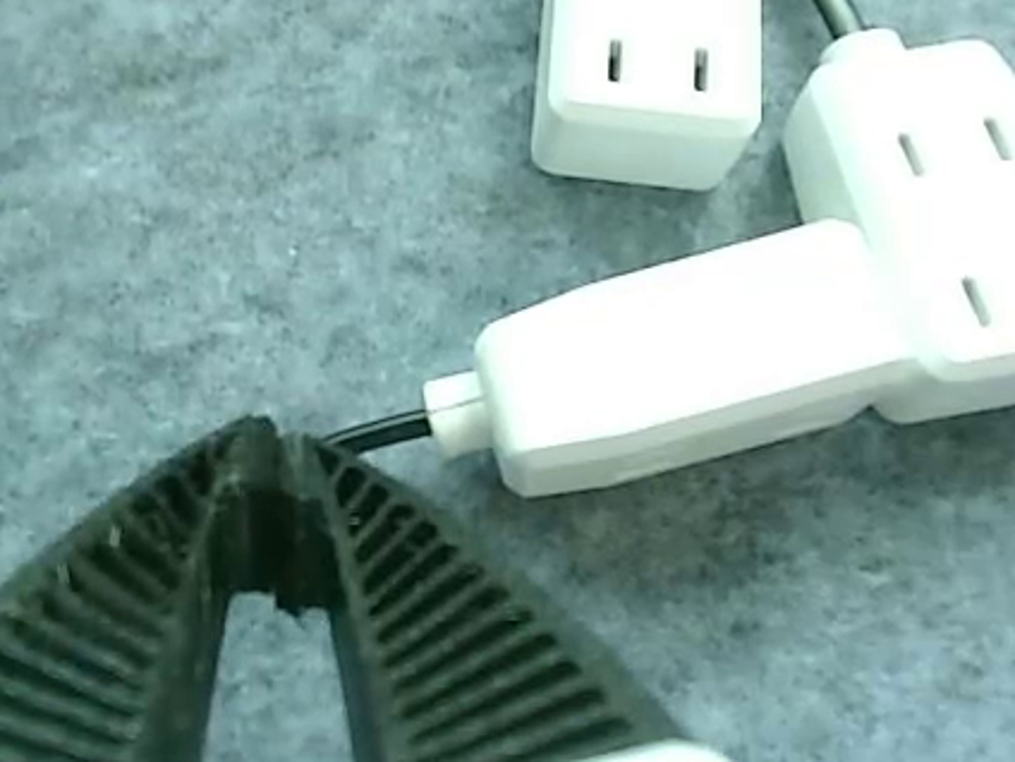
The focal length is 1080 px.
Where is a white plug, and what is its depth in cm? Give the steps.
Location: (652, 5)
Endpoints: (544, 1), (758, 21)
Size in pixels = √((758 - 544)² + (21 - 1)²) = 215 px
Real size ≈ 3.0 cm
Distance = focal length × real size / size in pixels = 1080 × 3.0 / 215 = 15.1 cm
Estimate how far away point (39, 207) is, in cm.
16.8
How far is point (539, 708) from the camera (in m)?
0.084
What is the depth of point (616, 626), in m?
0.143
